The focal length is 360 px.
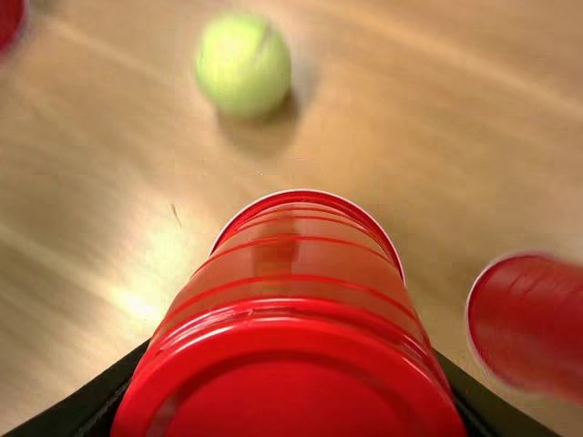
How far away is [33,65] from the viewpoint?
0.286 meters

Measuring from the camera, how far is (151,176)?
0.886ft

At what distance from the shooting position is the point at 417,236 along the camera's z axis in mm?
254

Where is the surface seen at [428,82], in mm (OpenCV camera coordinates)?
(108, -104, 265)

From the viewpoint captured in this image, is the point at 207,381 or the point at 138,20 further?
the point at 138,20

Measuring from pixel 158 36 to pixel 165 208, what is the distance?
140mm

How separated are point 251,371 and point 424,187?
0.758 feet

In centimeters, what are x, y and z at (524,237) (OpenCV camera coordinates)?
(17.0, 1.2, 24.9)

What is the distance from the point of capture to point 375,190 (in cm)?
25.9

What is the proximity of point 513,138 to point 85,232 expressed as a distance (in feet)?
1.076

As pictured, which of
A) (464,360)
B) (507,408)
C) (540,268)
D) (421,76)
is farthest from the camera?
(421,76)

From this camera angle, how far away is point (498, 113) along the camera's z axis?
259 mm

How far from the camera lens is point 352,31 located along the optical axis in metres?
0.273

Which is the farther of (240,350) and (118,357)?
(118,357)

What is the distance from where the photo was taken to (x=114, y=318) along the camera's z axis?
26.0cm

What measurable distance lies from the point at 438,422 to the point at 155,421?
0.049 metres

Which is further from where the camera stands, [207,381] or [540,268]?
[540,268]

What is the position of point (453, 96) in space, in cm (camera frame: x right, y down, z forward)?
(12.5, -9.3, 26.3)

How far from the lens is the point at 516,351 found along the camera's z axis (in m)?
0.199

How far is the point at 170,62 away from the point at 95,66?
0.206 feet

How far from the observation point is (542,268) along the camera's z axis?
0.218 meters

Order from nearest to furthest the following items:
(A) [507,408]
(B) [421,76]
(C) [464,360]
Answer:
(A) [507,408]
(C) [464,360]
(B) [421,76]

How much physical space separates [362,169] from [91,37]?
0.244 meters
